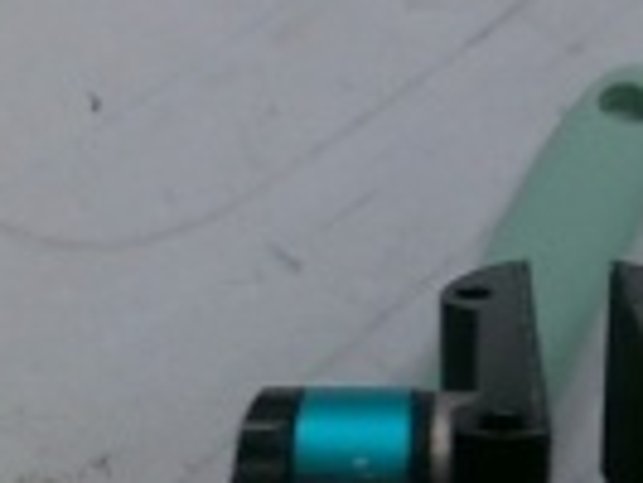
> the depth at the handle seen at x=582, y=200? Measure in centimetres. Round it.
11 centimetres.
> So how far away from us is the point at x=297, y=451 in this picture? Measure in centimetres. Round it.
8 centimetres.
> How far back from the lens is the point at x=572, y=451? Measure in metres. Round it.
0.10 metres.
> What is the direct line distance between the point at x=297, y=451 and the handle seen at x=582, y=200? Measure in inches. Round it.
2 inches.
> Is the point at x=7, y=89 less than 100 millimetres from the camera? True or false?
False.
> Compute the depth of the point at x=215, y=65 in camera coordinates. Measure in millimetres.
155 millimetres.
